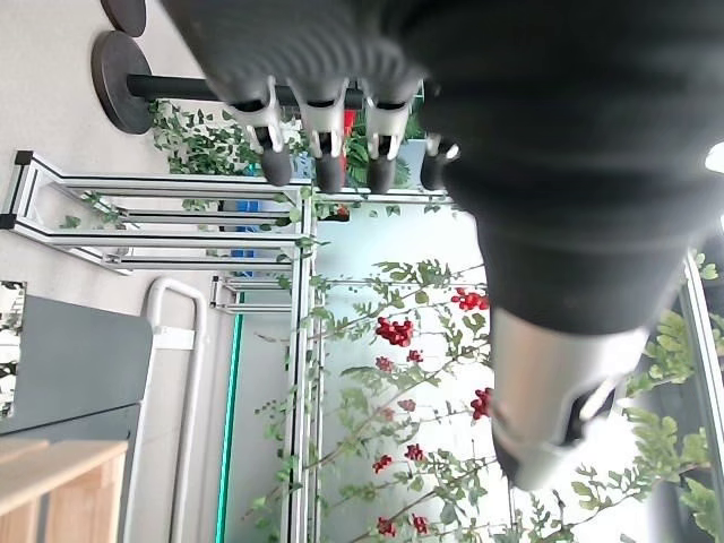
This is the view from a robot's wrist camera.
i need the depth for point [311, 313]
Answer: 33.4 in
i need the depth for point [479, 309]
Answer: 36.4 in
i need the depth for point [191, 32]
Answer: 2.8 in
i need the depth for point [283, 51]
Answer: 2.9 in
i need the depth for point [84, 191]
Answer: 37.1 in
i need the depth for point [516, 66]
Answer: 2.0 in
